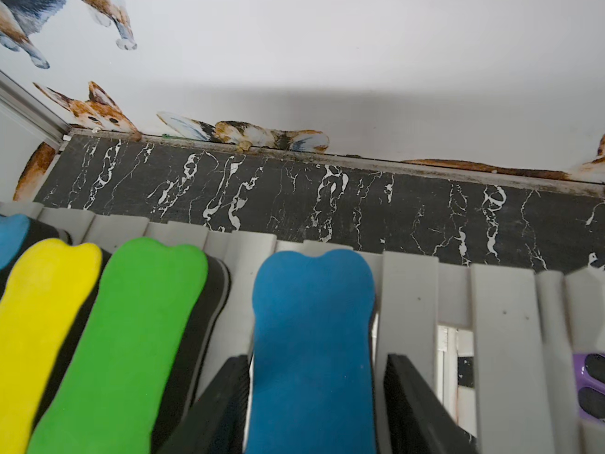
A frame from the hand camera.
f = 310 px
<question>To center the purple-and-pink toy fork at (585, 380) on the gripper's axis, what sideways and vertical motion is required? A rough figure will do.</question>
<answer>The sideways and vertical offset from the gripper's axis to the purple-and-pink toy fork at (585, 380) is 26 centimeters right and 20 centimeters down.</answer>
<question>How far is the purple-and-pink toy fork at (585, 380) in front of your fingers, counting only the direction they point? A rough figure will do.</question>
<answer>The axial distance from the jaws to the purple-and-pink toy fork at (585, 380) is 14 centimeters.</answer>
